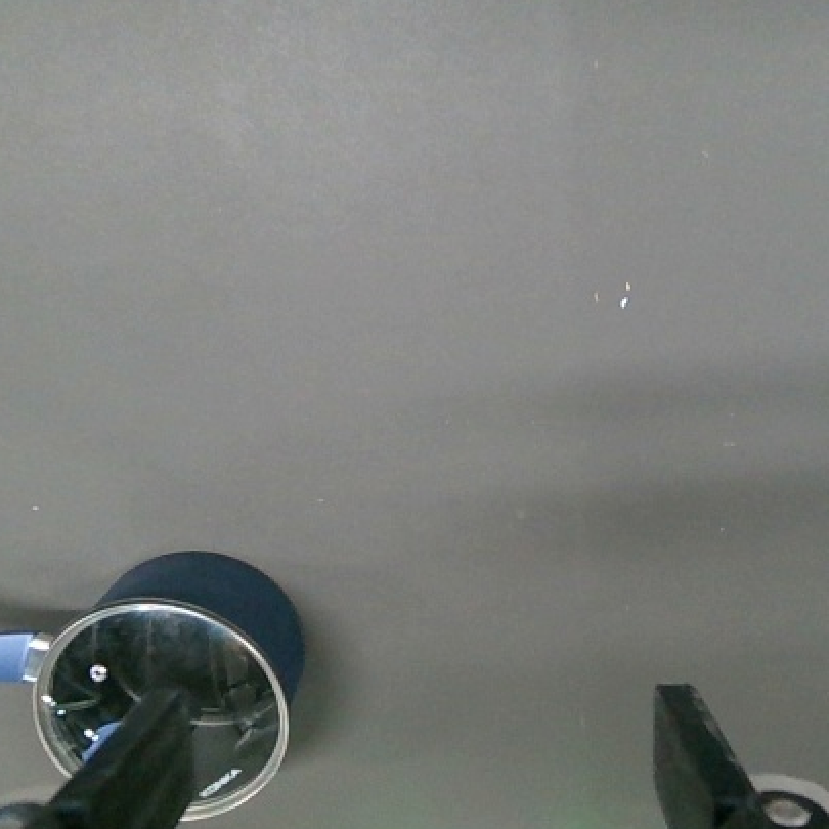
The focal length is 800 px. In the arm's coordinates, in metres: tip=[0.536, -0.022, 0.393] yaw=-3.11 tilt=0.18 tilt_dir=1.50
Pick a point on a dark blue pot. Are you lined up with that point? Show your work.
Dark blue pot: pixel (211, 602)
Spot straight below the gripper: (470, 377)
Offset right in the image ≈ -0.179 m
Offset up in the image ≈ -0.144 m
Image right, in the arm's axes = (cos(yaw), sin(yaw)) = (cos(-3.11), sin(-3.11)) = (-1.000, -0.032)
Image up, in the arm's axes = (-sin(yaw), cos(yaw)) = (0.032, -1.000)
Move = offset right * image right + offset up * image up = -0.179 * (-1.000, -0.032) + (-0.144) * (0.032, -1.000) = (0.174, 0.150) m
Goal = tip + move = (0.536, -0.022) + (0.174, 0.150) = (0.710, 0.128) m
Distance to move = sqrt(0.174^2 + 0.150^2) = 0.230 m
Lined up (within 0.02 m)? 0.230 >= 0.02, so no
